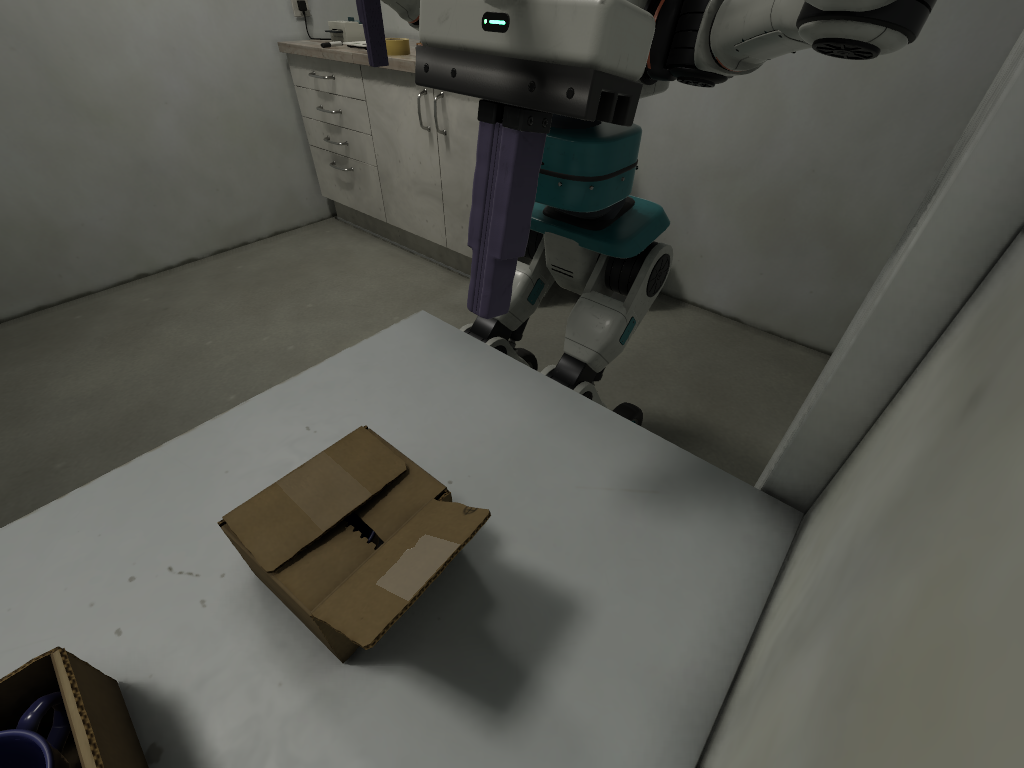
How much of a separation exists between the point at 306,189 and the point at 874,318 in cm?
288.7

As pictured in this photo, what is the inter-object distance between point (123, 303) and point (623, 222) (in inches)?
87.55

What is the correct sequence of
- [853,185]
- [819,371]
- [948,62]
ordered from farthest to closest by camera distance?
[819,371], [853,185], [948,62]

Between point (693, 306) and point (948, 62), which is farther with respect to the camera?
point (693, 306)

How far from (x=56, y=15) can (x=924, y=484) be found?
2.72m

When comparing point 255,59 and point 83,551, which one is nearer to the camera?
point 83,551

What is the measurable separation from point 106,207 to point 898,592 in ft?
9.09

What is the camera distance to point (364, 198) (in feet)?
7.83

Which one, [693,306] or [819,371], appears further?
[693,306]

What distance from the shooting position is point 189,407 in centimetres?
153.5

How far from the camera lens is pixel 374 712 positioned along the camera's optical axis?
1.115 feet

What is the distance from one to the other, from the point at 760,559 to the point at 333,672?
0.39 meters

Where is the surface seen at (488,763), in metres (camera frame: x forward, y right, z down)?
(0.318, -0.016, 0.264)

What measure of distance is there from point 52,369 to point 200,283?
0.68 metres

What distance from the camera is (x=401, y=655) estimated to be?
14.52 inches

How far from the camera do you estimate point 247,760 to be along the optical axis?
1.043ft

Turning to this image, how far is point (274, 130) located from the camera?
2.36 meters

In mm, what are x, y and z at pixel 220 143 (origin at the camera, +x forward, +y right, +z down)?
(2204, -1405, -1159)

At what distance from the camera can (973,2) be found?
3.802 ft

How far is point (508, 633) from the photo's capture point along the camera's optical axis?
0.38 metres

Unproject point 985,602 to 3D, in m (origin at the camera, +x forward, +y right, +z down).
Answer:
(0.119, 0.123, 0.057)

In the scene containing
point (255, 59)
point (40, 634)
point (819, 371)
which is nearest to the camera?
point (40, 634)

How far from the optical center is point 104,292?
2.10 meters
